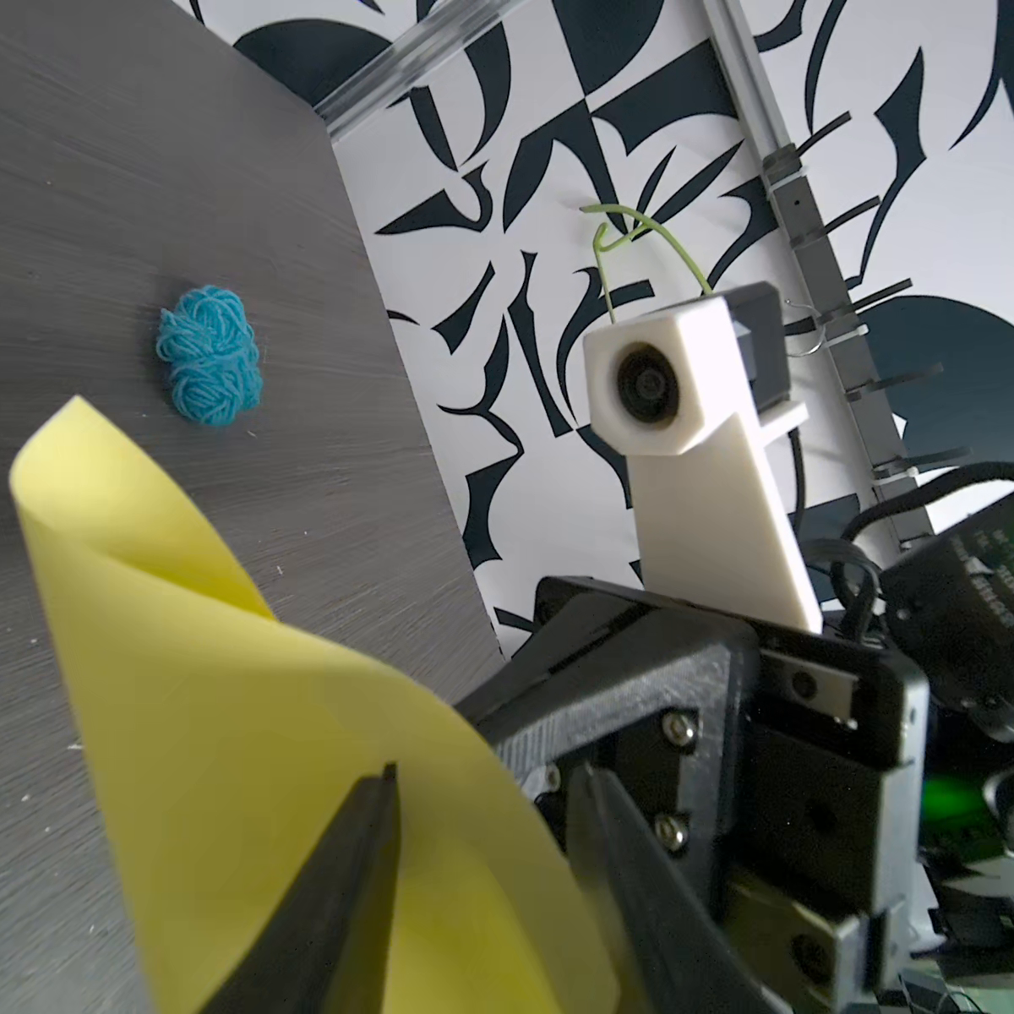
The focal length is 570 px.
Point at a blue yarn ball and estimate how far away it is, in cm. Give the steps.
Location: (203, 343)
Edges: (189, 292), (230, 422)
Size in the image = √((230 - 189)² + (422 - 292)²) = 136 px
Real size ≈ 8.8 cm
Depth = focal length · real size / size in the image = 570 · 8.8 / 136 = 36.9 cm
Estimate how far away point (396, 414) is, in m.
0.651
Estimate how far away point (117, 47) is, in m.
0.435
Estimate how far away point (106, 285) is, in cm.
35.9
